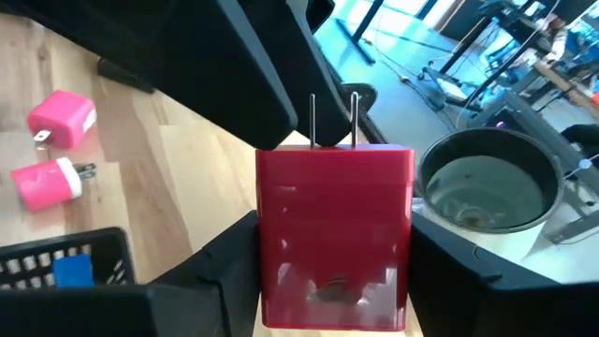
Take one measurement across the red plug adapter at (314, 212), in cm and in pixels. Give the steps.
Physical size ≈ 4.2 cm
Opposite edges: (258, 212), (410, 212)
Apparent size = 410 − 258 = 152 px
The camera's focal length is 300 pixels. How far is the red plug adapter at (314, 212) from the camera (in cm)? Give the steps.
Distance from the camera = focal length × physical size / apparent size = 300 × 4.2 / 152 = 8.3 cm
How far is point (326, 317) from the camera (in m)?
0.088
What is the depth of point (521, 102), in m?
2.503
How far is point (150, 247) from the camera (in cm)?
25.5
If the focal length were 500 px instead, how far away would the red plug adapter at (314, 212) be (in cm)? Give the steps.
Distance from the camera = focal length × physical size / apparent size = 500 × 4.2 / 152 = 13.8 cm
